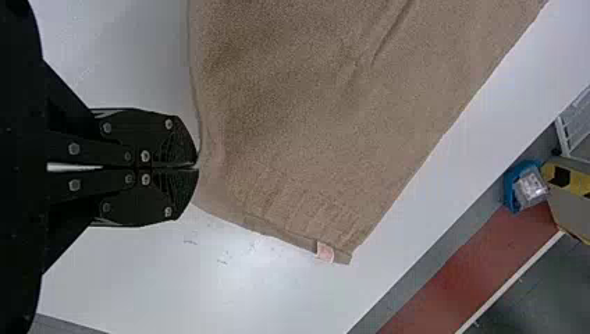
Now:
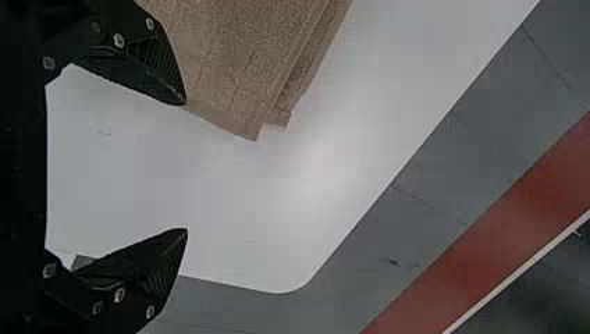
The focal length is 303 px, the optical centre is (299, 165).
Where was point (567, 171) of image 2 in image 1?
[470, 269]
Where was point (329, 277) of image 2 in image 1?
out of view
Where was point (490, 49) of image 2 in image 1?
[447, 224]
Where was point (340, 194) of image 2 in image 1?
[348, 305]
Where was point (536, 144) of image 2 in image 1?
[449, 244]
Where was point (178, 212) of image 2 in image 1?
[243, 315]
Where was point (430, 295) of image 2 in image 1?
out of view
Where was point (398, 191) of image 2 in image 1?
hidden
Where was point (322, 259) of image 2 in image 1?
out of view
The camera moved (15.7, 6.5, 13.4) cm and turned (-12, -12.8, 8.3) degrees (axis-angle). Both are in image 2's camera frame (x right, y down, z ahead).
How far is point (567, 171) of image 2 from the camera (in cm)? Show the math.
Same point in image 1: (470, 269)
Lens distortion: small
Without the rotation = (470, 269) rotated by (12, 12.8, -8.3) degrees = (574, 180)
Parallax in y = 180 - 171 = 9 px, too small to triangulate
Estimated depth: about 178.3 cm
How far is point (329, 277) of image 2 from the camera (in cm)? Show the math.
Same point in image 1: out of view, so can't triangulate
Estimated depth: about 171.6 cm
